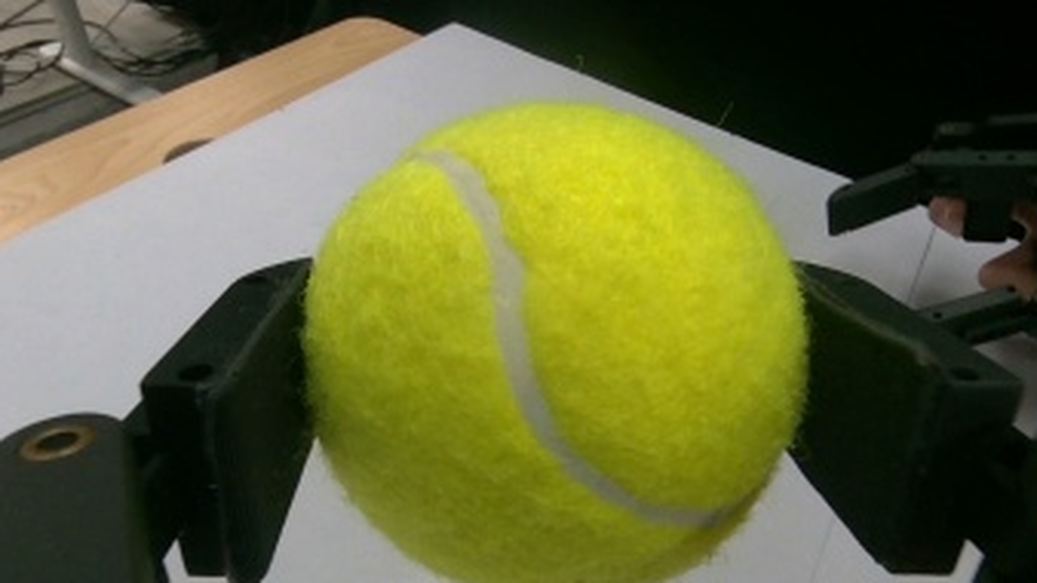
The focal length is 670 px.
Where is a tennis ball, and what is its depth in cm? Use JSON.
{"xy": [556, 335], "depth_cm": 5.9}
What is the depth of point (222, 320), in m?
0.085
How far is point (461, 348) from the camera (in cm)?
6.0
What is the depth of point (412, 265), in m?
0.063
